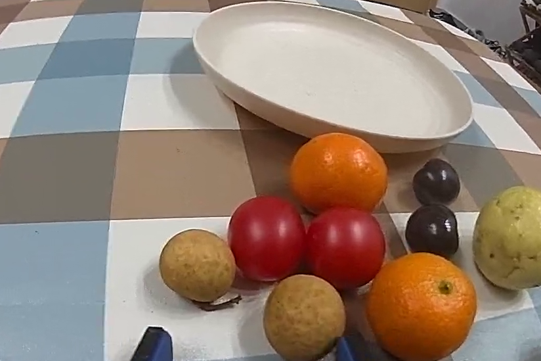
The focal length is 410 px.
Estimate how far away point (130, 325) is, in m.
0.137
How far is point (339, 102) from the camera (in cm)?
25.1
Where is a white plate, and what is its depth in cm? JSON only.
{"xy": [309, 68], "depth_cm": 27.7}
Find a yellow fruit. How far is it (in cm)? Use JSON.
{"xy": [520, 235], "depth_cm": 14.3}
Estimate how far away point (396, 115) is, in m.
0.253
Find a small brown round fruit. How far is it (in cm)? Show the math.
Pixel: (305, 309)
Edge pixels: (273, 347), (333, 288)
Span in the image = sqrt((333 - 273)^2 + (347 - 288)^2) = 84 px
True span ≈ 2.7 cm
Depth = focal length * true span / span in the image = 410 * 2.7 / 84 = 13.2 cm
